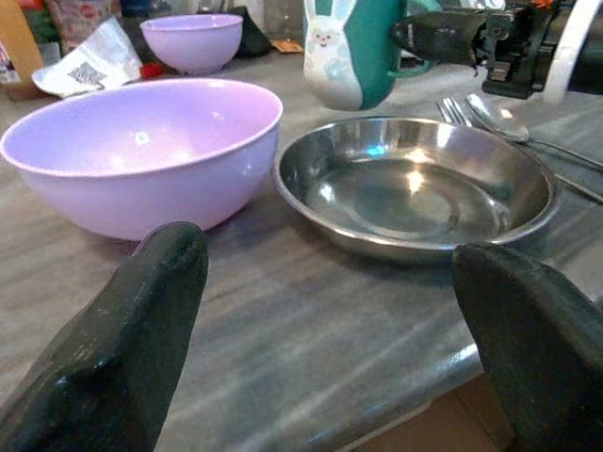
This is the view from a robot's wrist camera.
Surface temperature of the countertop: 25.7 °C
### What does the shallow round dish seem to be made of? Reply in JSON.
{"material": "metal"}

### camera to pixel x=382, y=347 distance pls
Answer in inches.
6.4

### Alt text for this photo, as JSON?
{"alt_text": "Dark gripper fingers above a counter with kitchenware"}

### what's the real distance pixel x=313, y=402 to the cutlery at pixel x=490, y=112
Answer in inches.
11.5

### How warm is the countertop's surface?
The countertop's surface is at 25.7 °C.

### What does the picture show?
A gripper's two dark fingers reach over a grey streaked countertop holding purple bowls, a shallow metal dish, cutlery and a green mug, with another mechanical device at the upper right.

